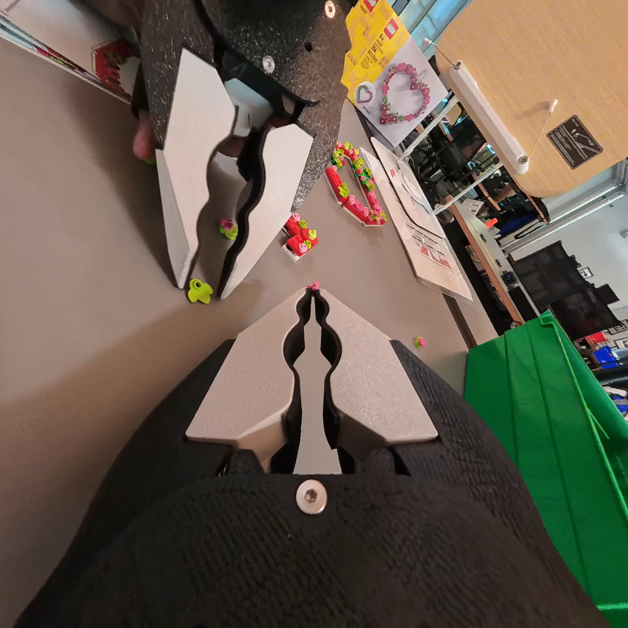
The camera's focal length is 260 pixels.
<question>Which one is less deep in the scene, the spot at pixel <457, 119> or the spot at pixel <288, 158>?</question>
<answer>the spot at pixel <288, 158></answer>
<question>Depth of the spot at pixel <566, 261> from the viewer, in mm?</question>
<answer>approx. 2176 mm</answer>
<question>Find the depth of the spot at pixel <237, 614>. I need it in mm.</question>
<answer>approx. 38 mm</answer>
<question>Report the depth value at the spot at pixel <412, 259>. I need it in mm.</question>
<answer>approx. 384 mm</answer>
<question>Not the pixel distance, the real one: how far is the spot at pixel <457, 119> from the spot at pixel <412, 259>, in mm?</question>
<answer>approx. 5407 mm</answer>
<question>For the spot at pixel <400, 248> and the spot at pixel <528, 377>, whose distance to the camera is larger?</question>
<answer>the spot at pixel <400, 248></answer>
